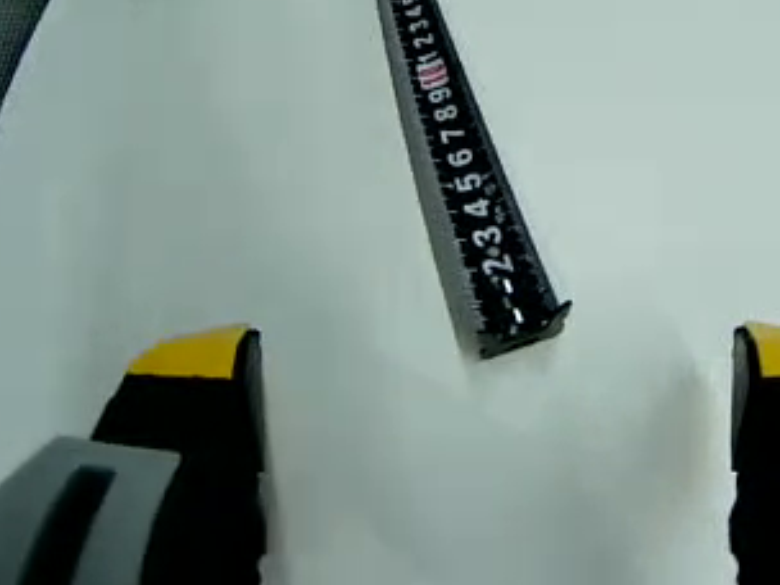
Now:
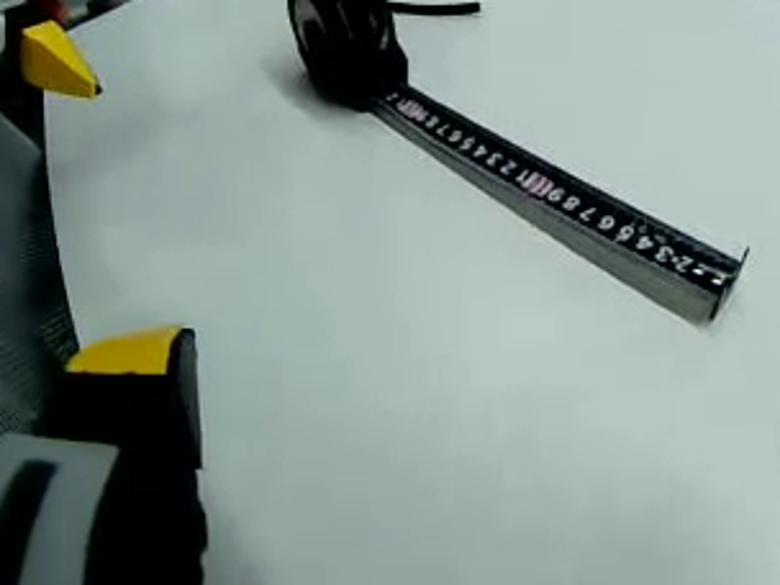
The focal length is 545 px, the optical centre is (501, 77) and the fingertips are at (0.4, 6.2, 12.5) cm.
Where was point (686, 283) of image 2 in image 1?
[476, 292]
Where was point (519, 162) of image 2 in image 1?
[436, 40]
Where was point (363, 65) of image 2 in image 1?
out of view
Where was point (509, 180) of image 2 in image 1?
[410, 56]
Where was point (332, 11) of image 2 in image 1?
out of view
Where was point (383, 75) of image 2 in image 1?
out of view
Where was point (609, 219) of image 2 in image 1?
[466, 154]
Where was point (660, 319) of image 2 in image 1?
[441, 321]
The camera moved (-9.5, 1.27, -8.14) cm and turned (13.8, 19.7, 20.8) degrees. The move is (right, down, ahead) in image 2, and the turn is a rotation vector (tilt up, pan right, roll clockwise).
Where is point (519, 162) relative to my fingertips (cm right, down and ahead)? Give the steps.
Same point in image 1: (436, 40)
Lens distortion: small
Corrected for the turn = (436, 40) rotated by (-13.8, -19.7, -20.8) degrees = (245, 240)
Parallax in x = 245 - 519 = -274 px
Pixels from centre = 245 - 501 = -256 px
Depth = (focal length * move right - pixels from centre * move ahead) / parallax = (545 * (-9.5) - (-256) * (-8.14)) / (-274) = (-5177.5 - 2083.84) / (-274) = -7261.34 / (-274) = 26.5 cm
Right of the camera = (x - centre x) * depth / focal length = (519 - 501) * 26.5 / 545 = 0.9 cm
Down from the camera = (y - centre y) * depth / focal length = (162 - 77) * 26.5 / 545 = 4.1 cm
From the fingertips = (right, down, depth) - fingertips = (0.9, 4.1, 26.5) - (0.4, 6.2, 12.5) = (0.5, -2.1, 14.0) cm
Would the fingertips close on that exact spot? no
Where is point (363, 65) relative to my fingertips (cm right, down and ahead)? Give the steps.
Same point in image 1: out of view, so can't triangulate
Depth by eye ~ 31.6 cm
Right of the camera ~ -8.2 cm
Down from the camera ~ -0.7 cm
From the fingertips = (right, down, depth) - fingertips = (-8.2, -0.7, 31.6) - (0.4, 6.2, 12.5) = (-8.6, -6.9, 19.1) cm
Would the fingertips close on that exact spot? no
